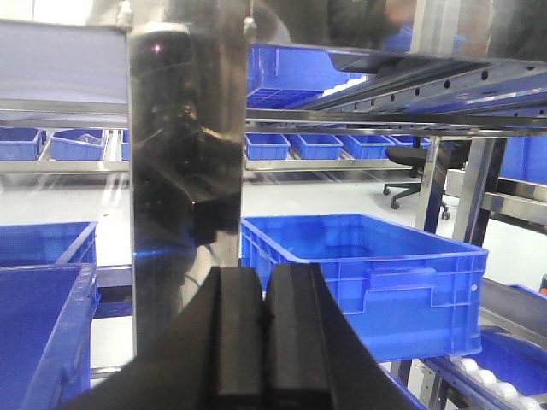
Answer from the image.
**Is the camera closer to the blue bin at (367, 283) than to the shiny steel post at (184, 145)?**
No.

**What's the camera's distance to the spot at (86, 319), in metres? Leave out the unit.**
0.333

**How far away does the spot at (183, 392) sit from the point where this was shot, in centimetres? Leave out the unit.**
6.9

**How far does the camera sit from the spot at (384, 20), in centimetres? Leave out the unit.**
23.1

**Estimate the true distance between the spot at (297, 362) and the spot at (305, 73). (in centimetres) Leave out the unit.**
53.2

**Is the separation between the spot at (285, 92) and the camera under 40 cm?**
No.

